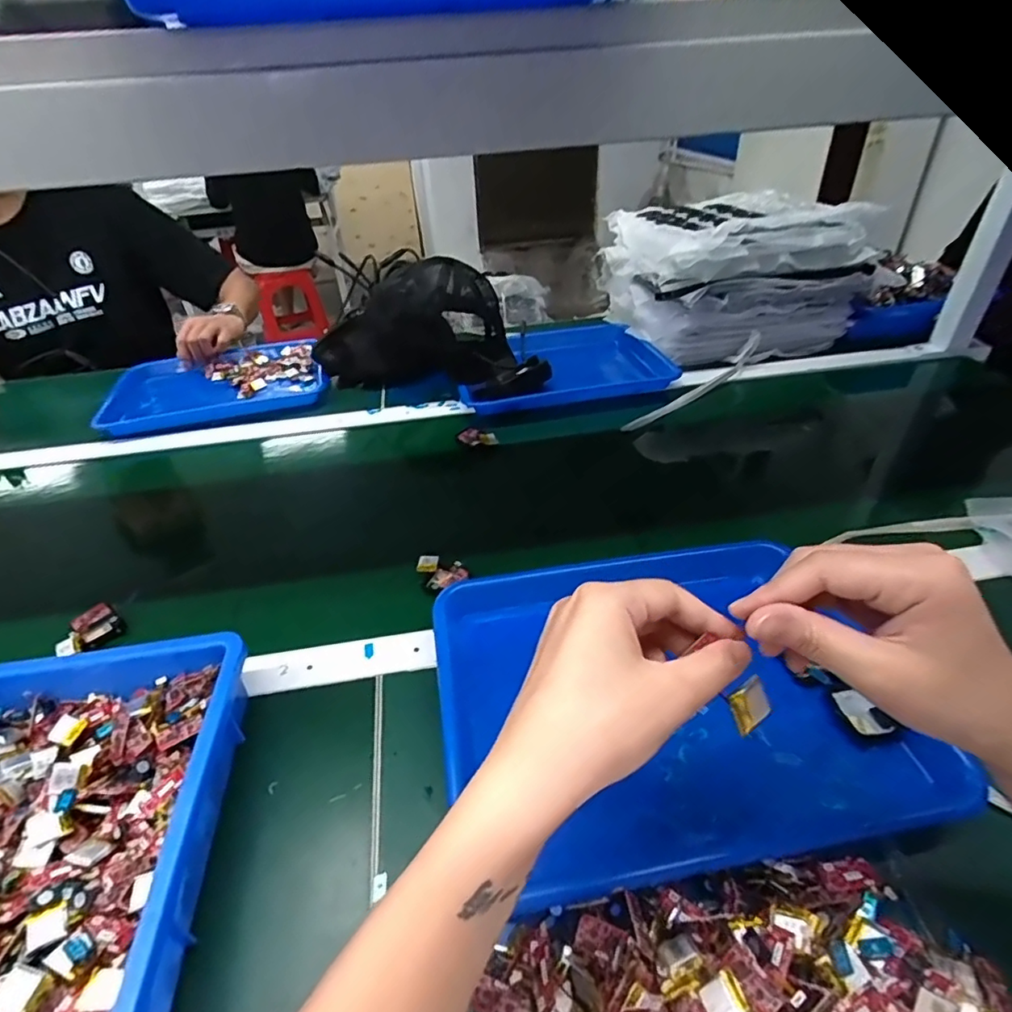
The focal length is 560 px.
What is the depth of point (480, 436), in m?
0.709
